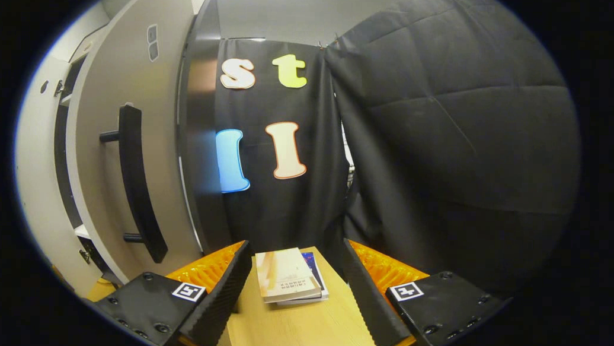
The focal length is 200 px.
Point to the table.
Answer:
(301, 331)

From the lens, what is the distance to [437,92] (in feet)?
1.458

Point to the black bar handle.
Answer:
[138,183]

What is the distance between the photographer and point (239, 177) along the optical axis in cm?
78.9

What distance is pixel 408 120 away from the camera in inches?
22.72

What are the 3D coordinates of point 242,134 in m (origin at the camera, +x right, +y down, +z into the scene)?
(-0.291, -0.195, 0.795)

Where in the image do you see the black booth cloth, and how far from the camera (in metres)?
(450, 141), 0.450 metres

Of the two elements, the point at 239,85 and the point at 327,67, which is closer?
the point at 239,85

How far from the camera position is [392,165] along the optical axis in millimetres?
710

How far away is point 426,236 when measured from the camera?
1.848ft

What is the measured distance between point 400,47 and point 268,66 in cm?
71.4

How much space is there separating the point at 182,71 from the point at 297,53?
3.239ft

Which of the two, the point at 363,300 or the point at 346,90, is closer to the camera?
the point at 363,300

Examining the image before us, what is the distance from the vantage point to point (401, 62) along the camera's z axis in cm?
53.1

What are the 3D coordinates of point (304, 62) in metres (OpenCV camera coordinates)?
(-0.008, -0.775, 0.988)

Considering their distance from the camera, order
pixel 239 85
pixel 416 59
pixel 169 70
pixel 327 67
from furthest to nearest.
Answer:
1. pixel 327 67
2. pixel 239 85
3. pixel 416 59
4. pixel 169 70

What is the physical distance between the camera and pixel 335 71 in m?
0.936

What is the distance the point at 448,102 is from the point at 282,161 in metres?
0.781

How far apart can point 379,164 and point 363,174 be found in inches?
4.92

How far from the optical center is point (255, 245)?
87.7cm
